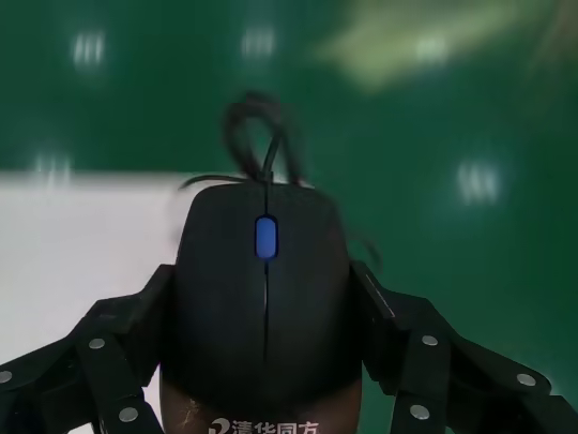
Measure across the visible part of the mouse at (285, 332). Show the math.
Real size ≈ 5.1 cm
Edges: (175, 332), (350, 332)
Apparent size = 350 − 175 = 175 px
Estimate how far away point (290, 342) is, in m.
0.125
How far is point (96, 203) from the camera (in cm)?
39.0
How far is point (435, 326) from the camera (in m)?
0.117
